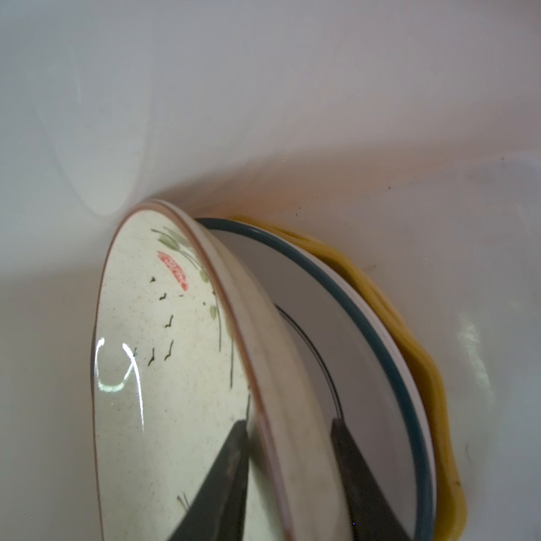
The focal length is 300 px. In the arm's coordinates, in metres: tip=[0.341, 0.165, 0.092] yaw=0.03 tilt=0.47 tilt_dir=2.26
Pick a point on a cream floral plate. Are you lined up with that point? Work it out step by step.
Cream floral plate: at (152, 374)
Going straight down, the gripper lands at: (287, 438)
Gap right in the picture ≈ -0.081 m
Gap up in the picture ≈ -0.006 m, after correcting for the viewing angle (in raw pixels, the point is above the landing spot)
Picture right, in the arm's axes = (cos(yaw), sin(yaw)) = (cos(0.03), sin(0.03)) = (1.000, 0.030)
Picture up, in the arm's axes = (-sin(yaw), cos(yaw)) = (-0.030, 1.000)
Move = gap right × picture right + gap up × picture up = -0.081 × (1.000, 0.030) + (-0.006) × (-0.030, 1.000) = (-0.081, -0.008) m
Target = tip + move = (0.341, 0.165) + (-0.081, -0.008) = (0.260, 0.157) m
Length of the move = √((-0.081)² + (-0.008)²) = 0.081 m
Lined up (within 0.02 m)? 0.081 ≥ 0.02, so no
